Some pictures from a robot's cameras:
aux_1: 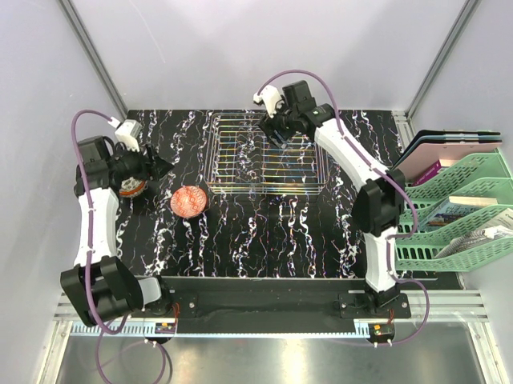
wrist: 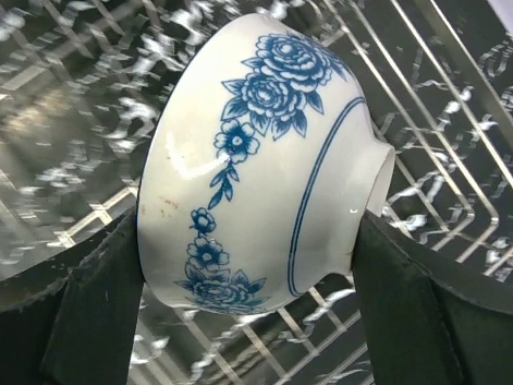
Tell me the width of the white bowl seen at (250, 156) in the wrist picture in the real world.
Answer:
In reality, the white bowl seen at (250, 156) in the wrist picture is 6.8 cm wide.
